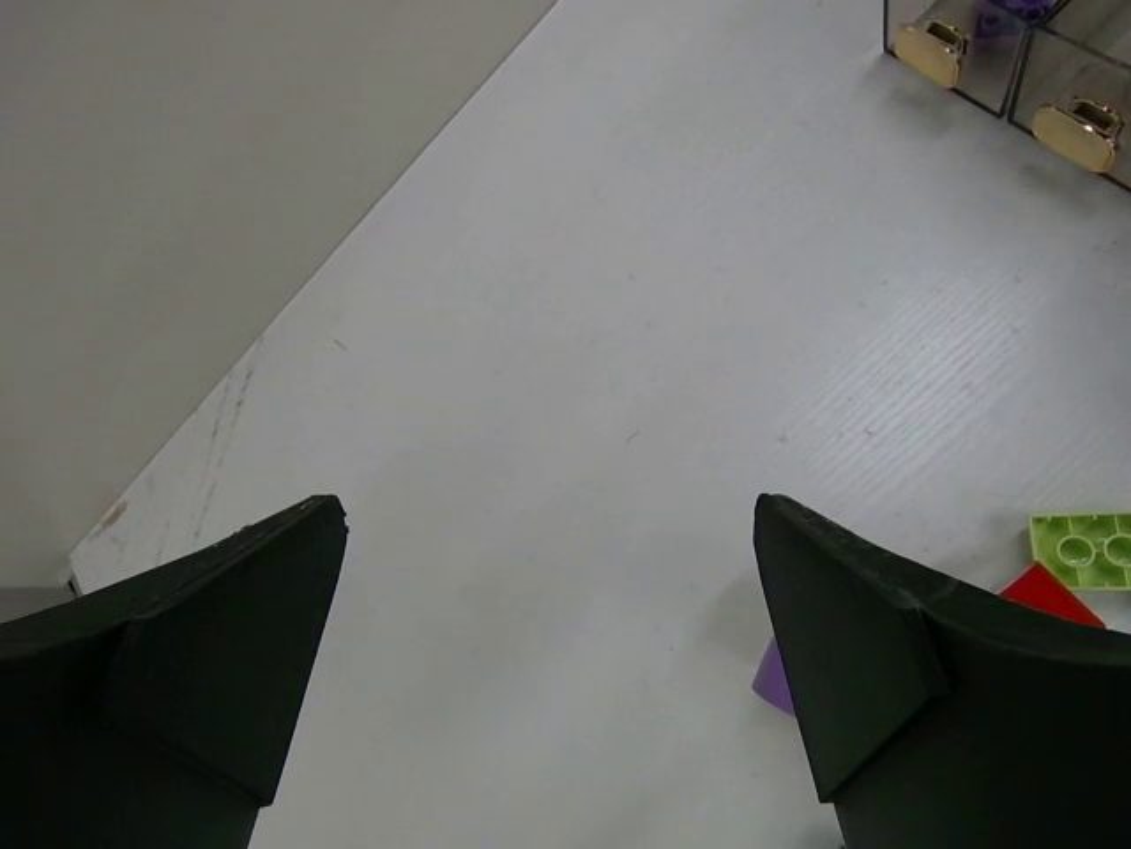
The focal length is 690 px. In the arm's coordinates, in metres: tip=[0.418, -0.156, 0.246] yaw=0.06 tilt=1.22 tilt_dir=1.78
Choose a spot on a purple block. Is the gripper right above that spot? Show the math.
Purple block: pixel (771, 688)
Spot straight below the gripper: (738, 588)
Offset right in the picture: about 0.021 m
Offset up in the picture: about -0.045 m
Picture right, in the arm's axes = (cos(yaw), sin(yaw)) = (cos(0.06), sin(0.06)) = (0.998, 0.060)
Picture up, in the arm's axes = (-sin(yaw), cos(yaw)) = (-0.060, 0.998)
Move = offset right * picture right + offset up * picture up = 0.021 * (0.998, 0.060) + (-0.045) * (-0.060, 0.998) = (0.024, -0.044) m
Goal = tip + move = (0.418, -0.156) + (0.024, -0.044) = (0.442, -0.200) m
Distance to move = sqrt(0.024^2 + (-0.044)^2) = 0.050 m
Lined up (within 0.02 m)? 0.050 >= 0.02, so no
